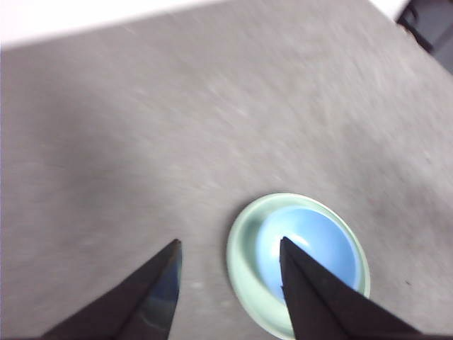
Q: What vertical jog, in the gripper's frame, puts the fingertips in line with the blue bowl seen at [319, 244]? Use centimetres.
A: Down by 18.9 centimeters.
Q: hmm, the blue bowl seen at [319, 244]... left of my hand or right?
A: Right.
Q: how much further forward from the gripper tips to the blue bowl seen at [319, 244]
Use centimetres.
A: 28.8 centimeters.
